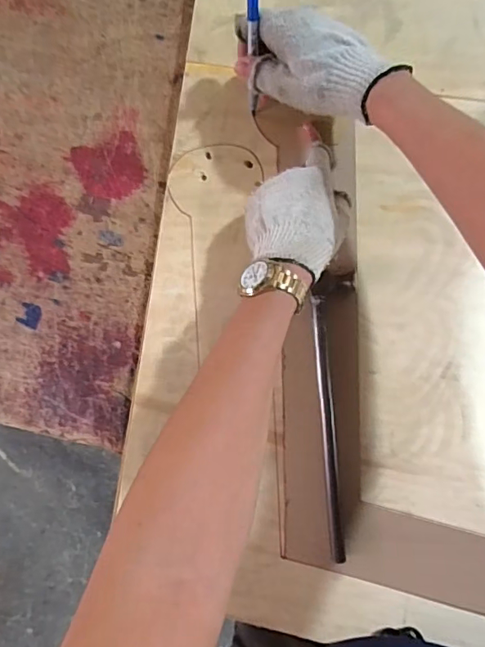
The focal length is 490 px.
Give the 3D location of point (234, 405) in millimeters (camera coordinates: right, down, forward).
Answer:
(-6, 57, 342)

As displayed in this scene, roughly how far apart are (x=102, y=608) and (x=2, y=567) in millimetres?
1420

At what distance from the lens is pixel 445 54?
1.543 ft

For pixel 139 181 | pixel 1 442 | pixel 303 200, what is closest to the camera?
pixel 303 200

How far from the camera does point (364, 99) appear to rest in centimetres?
39.3

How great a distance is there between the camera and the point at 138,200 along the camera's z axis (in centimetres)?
54.5

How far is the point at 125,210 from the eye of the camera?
1.799 ft

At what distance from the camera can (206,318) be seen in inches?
20.71

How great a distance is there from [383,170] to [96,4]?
0.361 metres

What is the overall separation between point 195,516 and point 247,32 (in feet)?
1.322

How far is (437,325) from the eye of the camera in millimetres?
492

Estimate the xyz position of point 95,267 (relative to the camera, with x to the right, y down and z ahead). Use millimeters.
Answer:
(-170, -65, 558)

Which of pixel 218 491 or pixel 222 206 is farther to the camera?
pixel 222 206

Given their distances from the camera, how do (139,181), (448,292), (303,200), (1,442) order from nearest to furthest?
(303,200)
(448,292)
(139,181)
(1,442)

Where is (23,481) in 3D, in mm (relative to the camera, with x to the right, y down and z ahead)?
(-630, 453, 1388)

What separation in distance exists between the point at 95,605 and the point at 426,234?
0.418m

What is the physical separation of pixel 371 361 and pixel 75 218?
36.5 cm

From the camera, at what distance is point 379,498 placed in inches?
20.15

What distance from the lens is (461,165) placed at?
0.330 meters

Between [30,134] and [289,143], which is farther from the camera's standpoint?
[30,134]

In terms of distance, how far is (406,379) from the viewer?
1.631 feet

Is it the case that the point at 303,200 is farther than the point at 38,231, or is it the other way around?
the point at 38,231

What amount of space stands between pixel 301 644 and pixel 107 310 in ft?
1.393
